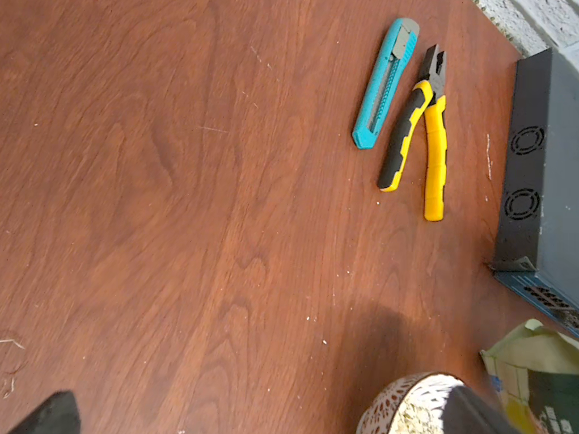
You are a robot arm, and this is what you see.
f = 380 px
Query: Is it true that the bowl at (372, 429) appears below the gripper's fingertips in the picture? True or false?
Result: True.
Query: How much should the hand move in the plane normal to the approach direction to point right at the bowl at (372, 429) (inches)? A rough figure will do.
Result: You'd move 3 inches right and 6 inches down.
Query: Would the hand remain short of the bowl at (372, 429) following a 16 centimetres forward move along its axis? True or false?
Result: False
